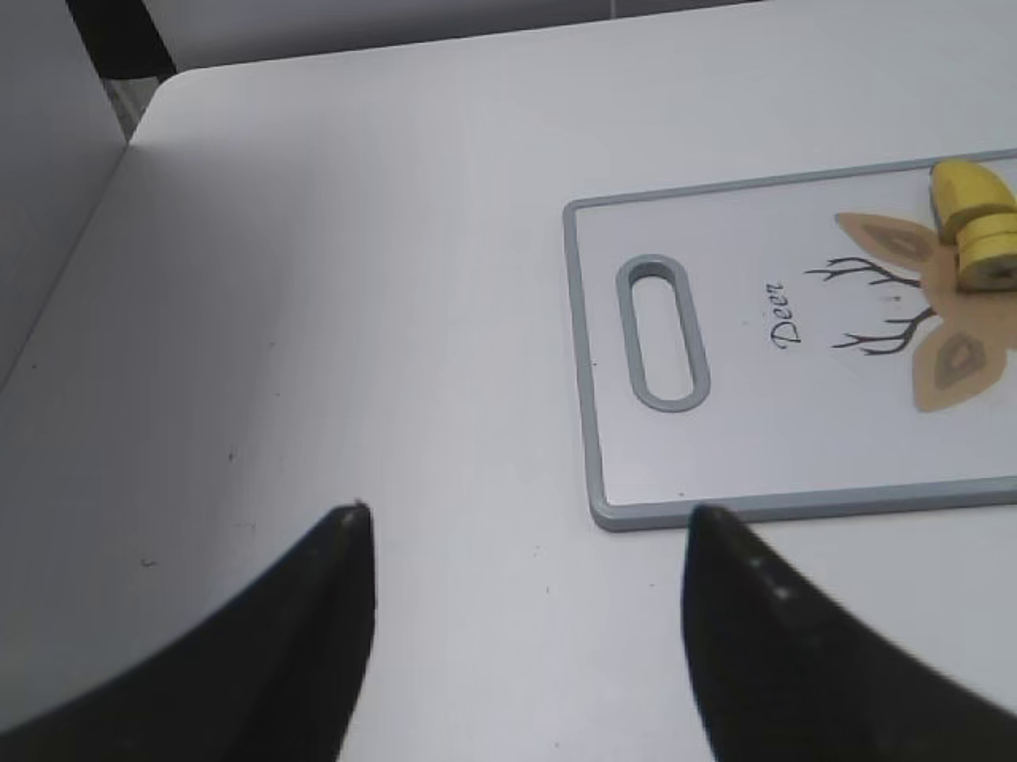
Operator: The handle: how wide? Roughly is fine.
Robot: 38 millimeters
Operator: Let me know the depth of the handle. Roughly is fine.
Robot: 448 millimeters
